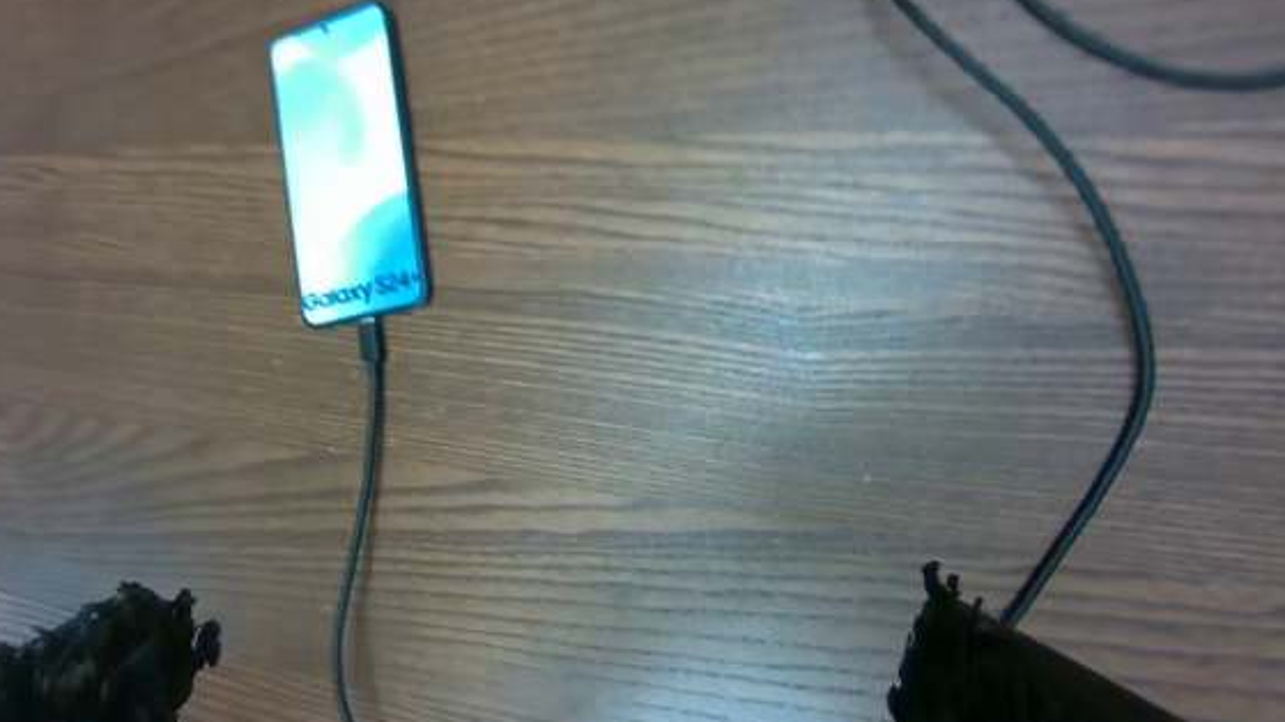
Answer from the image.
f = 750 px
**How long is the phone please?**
15.9 centimetres

